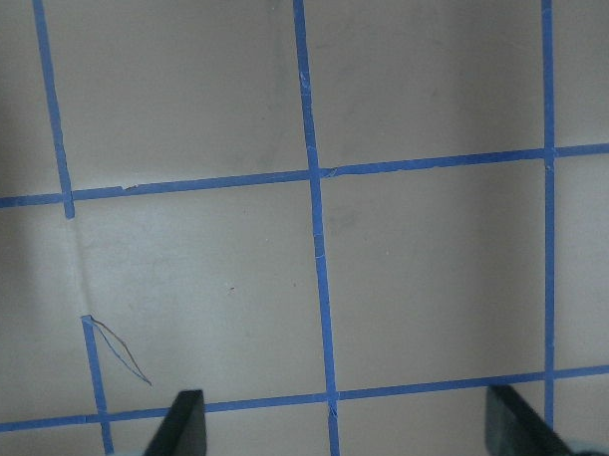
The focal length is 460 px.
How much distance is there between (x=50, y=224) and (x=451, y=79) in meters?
0.422

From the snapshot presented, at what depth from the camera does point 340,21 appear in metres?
0.443

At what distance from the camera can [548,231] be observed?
479mm

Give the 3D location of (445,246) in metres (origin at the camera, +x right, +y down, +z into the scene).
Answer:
(0.146, 0.019, 0.479)

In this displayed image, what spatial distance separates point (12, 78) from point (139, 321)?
0.266 m

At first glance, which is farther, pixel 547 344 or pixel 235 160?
pixel 547 344

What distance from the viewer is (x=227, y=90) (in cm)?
45.0

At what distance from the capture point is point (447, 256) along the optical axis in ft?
1.578

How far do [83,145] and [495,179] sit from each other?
412mm

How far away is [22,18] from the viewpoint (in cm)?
43.4

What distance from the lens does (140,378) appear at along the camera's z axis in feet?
1.616

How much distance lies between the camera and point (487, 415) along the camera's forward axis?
0.143 m

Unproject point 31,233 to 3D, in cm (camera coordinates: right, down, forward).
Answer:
(-27.4, 0.6, 46.6)

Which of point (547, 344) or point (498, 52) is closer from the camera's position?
point (498, 52)

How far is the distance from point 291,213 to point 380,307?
136 millimetres

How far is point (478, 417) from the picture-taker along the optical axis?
1.672ft

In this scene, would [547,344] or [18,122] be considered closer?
[18,122]

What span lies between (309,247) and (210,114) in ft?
0.537

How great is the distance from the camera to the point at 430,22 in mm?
445

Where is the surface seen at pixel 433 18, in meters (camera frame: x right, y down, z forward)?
(0.123, -0.201, 0.444)

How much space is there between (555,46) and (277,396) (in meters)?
0.456
